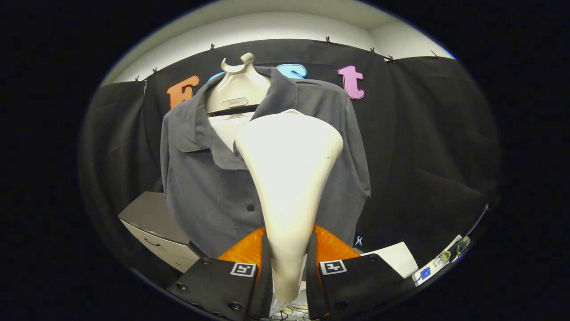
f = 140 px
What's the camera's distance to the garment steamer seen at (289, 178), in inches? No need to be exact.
Depth: 4 inches.
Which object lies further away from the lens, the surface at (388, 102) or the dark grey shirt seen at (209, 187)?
The surface at (388, 102) is further away.
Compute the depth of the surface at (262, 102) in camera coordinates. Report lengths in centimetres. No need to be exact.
22 centimetres, roughly.
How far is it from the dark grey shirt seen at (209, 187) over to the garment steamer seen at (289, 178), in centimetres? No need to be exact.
About 23 centimetres.
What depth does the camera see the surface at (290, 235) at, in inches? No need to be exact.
Close to 4 inches.
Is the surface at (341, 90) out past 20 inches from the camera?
No
